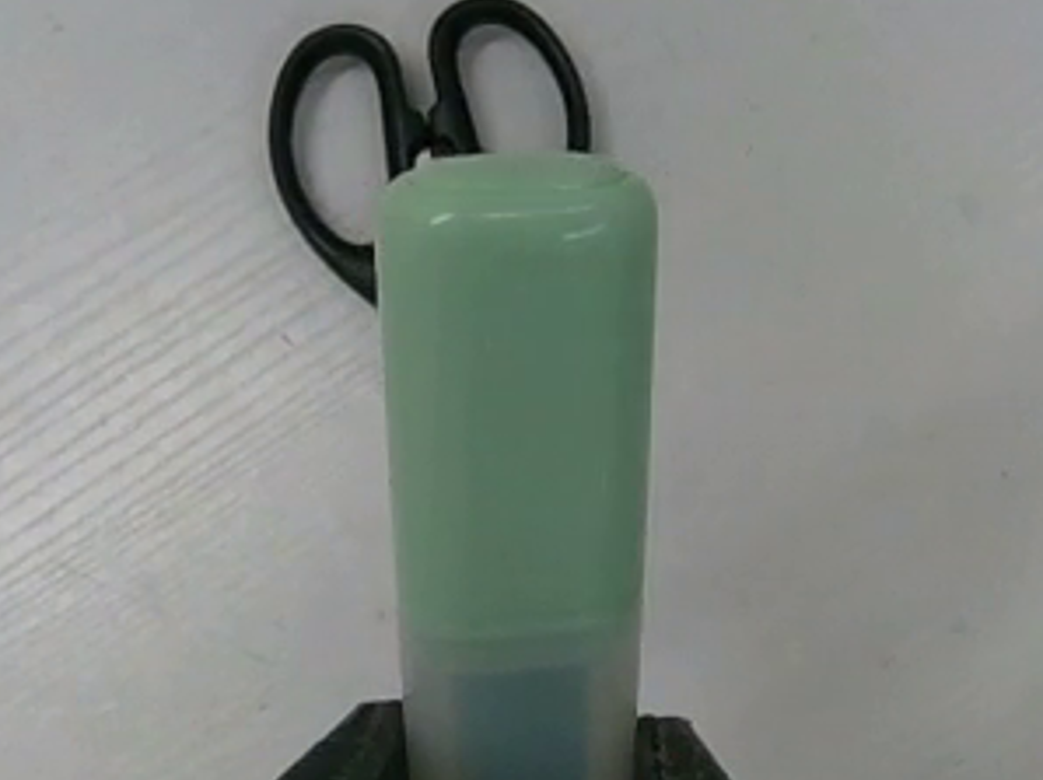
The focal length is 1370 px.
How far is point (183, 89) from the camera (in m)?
0.28
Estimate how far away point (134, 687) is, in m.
0.28
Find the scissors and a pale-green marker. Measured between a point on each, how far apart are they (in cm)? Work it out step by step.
Scissors: pixel (516, 19), depth ~ 27.3 cm
Pale-green marker: pixel (516, 257), depth ~ 11.0 cm
Difference across the image ~ 8.7 cm
Depth difference = 27.3 - 11.0 = 16.3 cm
Total distance = sqrt(difference across the image**2 + depth difference**2) = sqrt(8.7**2 + 16.3**2) = 18.5 cm
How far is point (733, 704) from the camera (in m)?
0.28
